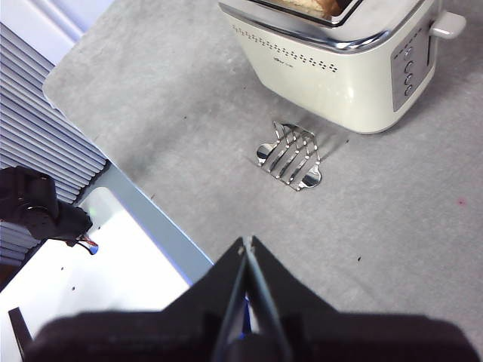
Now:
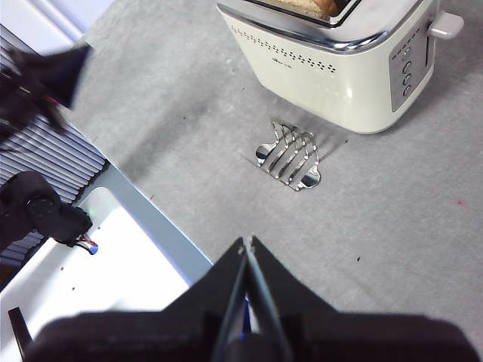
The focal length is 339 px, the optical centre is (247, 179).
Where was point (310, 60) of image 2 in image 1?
[312, 60]
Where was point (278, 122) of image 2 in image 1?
[279, 122]
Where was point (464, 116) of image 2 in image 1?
[465, 116]
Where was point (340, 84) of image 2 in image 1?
[342, 83]
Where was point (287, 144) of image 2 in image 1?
[288, 144]
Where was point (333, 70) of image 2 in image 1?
[334, 70]
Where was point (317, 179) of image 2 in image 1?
[318, 178]
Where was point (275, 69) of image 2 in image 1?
[277, 68]
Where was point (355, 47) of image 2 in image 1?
[356, 46]
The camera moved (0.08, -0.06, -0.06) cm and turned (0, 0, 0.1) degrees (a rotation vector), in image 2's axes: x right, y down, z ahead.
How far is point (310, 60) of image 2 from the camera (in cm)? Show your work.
Same point in image 1: (312, 60)
Lens distortion: small
With the camera's turn undone = (312, 60) rotated by (0, 0, -0.1) degrees = (312, 60)
Shift in x = 312 - 310 = 2 px, too small to triangulate
Depth by eye ≈ 36.8 cm
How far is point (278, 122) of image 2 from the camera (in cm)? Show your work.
Same point in image 1: (279, 122)
Lens distortion: small
With the camera's turn undone = (279, 122) rotated by (0, 0, -0.1) degrees = (279, 122)
Shift in x = 279 - 278 = 1 px, too small to triangulate
Depth by eye ≈ 53.4 cm
